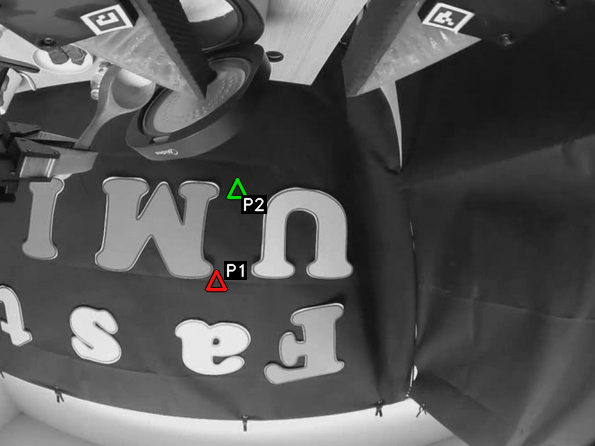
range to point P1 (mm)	761
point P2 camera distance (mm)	791
